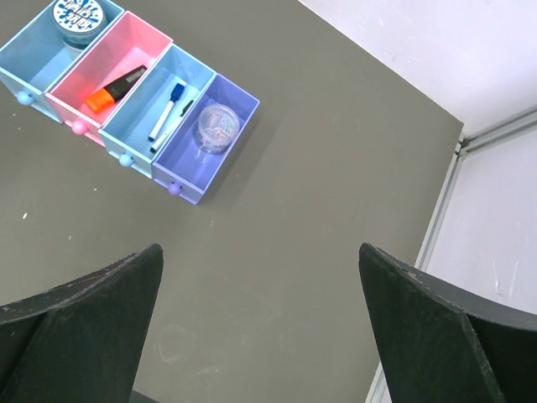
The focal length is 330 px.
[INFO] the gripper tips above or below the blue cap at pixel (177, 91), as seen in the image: below
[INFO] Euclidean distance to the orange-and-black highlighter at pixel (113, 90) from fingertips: 43.6 centimetres
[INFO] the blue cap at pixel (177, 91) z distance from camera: 51.2 centimetres
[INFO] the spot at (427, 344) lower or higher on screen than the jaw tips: lower
